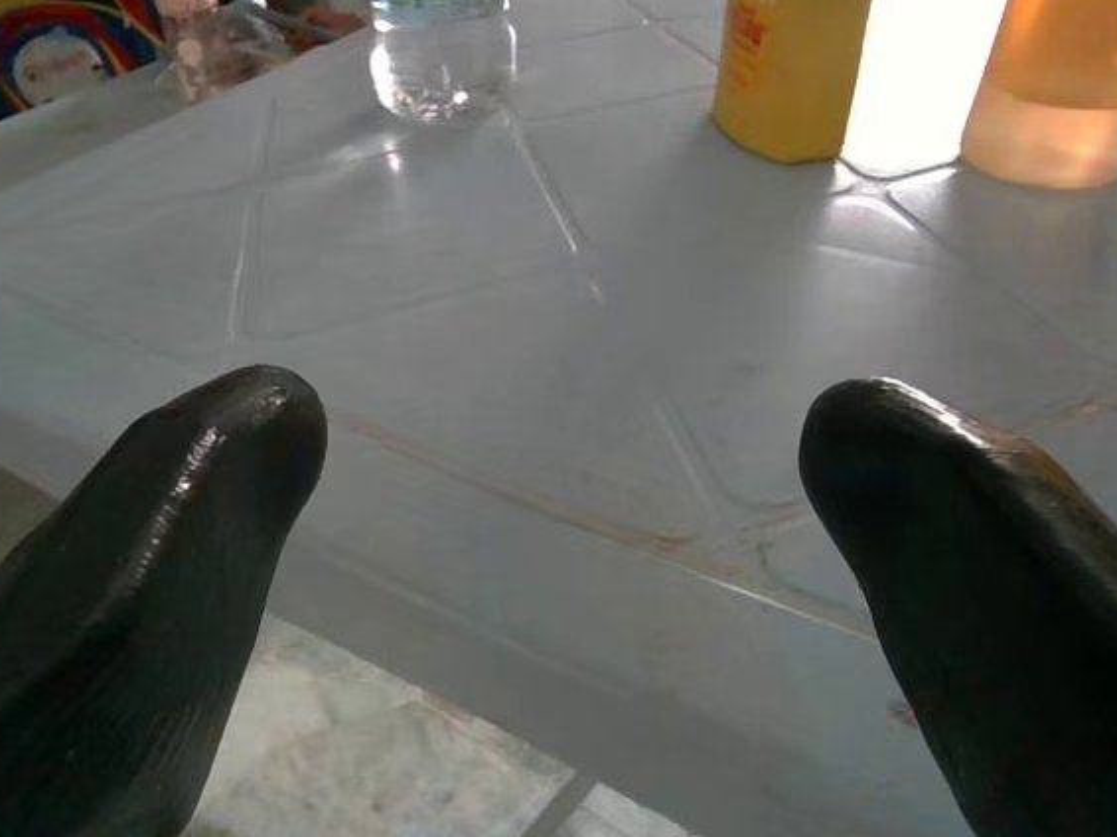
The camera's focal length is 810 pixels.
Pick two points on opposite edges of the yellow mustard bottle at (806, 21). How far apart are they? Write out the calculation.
True size: about 5.2 cm
Edge pixels: (727, 12), (864, 29)
Size in pixels = sqrt((864 - 727)^2 + (29 - 12)^2) = 138 px
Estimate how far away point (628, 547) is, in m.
0.167
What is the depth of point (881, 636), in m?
0.089
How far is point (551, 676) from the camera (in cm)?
15.0
